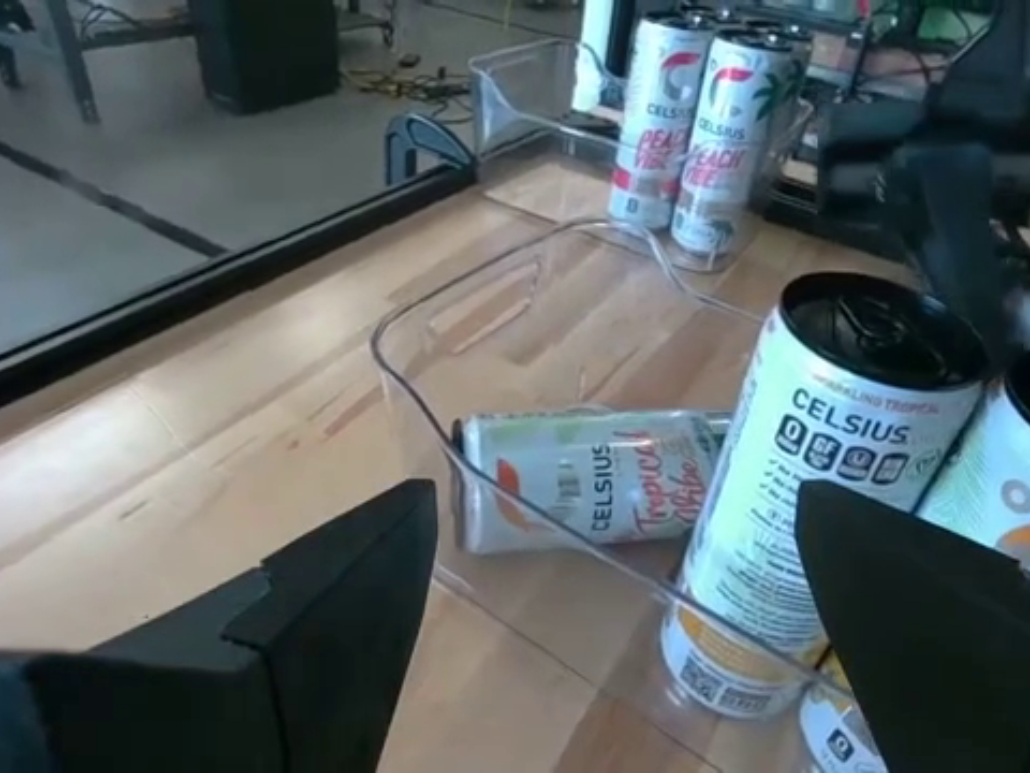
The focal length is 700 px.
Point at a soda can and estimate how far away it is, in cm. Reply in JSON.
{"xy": [672, 44], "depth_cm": 48.4}
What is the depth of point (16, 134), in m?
2.651
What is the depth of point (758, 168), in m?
0.519
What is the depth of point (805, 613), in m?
0.208
